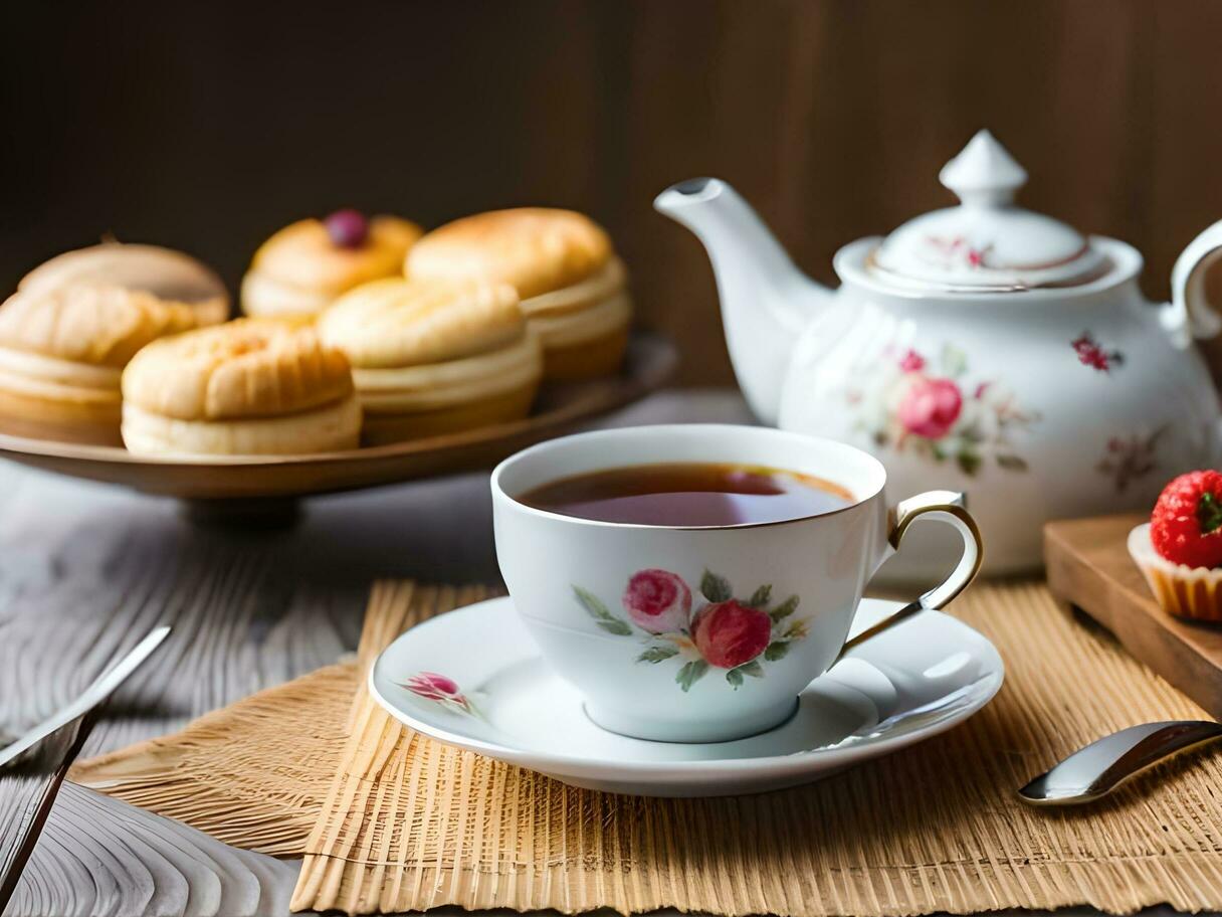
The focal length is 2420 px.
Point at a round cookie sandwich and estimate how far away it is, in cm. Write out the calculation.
Pixel: (241, 392)
Opposite edges: (123, 397), (354, 389)
Apparent size = √((354 - 123)² + (397 - 389)²) = 231 px
Physical size ≈ 7.2 cm
Depth = focal length × physical size / apparent size = 2420 × 7.2 / 231 = 75.4 cm
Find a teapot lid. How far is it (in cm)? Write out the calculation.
Pixel: (987, 233)
Opposite edges: (892, 230), (1105, 257)
Apparent size = √((1105 - 892)² + (257 - 230)²) = 215 px
Physical size ≈ 6.8 cm
Depth = focal length × physical size / apparent size = 2420 × 6.8 / 215 = 76.5 cm
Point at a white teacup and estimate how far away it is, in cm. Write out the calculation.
Pixel: (696, 570)
Opposite edges: (510, 592), (980, 557)
Apparent size = √((980 - 510)² + (592 - 557)²) = 471 px
Physical size ≈ 11.8 cm
Depth = focal length × physical size / apparent size = 2420 × 11.8 / 471 = 60.6 cm
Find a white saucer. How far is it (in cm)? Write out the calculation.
Pixel: (600, 758)
Opposite edges: (370, 692), (981, 705)
Apparent size = √((981 - 370)² + (705 - 692)²) = 611 px
Physical size ≈ 15.9 cm
Depth = focal length × physical size / apparent size = 2420 × 15.9 / 611 = 63.0 cm
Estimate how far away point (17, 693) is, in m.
0.701
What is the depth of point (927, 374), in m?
0.749
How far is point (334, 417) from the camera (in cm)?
77.0
